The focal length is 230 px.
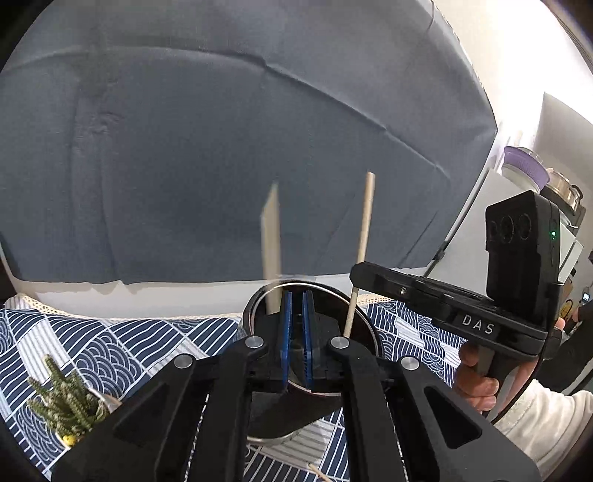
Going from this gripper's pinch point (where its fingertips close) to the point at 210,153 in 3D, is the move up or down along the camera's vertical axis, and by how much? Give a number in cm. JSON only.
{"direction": "up", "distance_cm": 13.0}

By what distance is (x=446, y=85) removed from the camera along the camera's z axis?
0.293 m

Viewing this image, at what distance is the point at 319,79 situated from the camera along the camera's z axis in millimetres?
216

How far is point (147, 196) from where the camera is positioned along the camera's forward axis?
0.215 metres

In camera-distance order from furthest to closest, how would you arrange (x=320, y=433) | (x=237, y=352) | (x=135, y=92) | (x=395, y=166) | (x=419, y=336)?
(x=419, y=336) → (x=395, y=166) → (x=320, y=433) → (x=135, y=92) → (x=237, y=352)

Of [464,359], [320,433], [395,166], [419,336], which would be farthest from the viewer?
[419,336]

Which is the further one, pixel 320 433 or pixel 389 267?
pixel 389 267

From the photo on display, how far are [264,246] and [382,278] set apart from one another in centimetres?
22.5

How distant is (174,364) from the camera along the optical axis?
61 mm

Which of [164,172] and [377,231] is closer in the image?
[164,172]

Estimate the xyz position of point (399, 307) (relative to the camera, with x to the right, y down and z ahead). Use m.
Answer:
(0.243, 0.154, 0.481)

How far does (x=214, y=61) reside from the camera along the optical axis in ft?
0.524

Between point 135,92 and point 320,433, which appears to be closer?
point 135,92

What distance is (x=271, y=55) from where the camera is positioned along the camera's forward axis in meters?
0.178

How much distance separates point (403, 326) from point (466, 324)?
396mm

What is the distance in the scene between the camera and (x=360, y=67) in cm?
22.3

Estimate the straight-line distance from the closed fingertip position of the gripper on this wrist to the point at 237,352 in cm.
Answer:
6.2

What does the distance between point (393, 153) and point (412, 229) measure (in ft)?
0.869

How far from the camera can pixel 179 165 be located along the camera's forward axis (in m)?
0.214

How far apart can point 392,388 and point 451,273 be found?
0.902m

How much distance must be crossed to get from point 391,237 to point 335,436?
431mm

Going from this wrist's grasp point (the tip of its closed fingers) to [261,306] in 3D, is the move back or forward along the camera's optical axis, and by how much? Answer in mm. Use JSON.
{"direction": "forward", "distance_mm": 27}

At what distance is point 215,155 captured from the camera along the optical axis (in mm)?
226

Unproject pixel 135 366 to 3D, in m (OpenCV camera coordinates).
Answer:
(-0.179, 0.139, 0.180)

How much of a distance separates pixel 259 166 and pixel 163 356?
25.5 centimetres

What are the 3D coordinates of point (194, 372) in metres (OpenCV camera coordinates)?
(-0.033, 0.042, 0.061)

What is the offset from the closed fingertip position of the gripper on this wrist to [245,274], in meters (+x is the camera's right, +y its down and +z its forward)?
(-0.082, 0.019, 0.234)
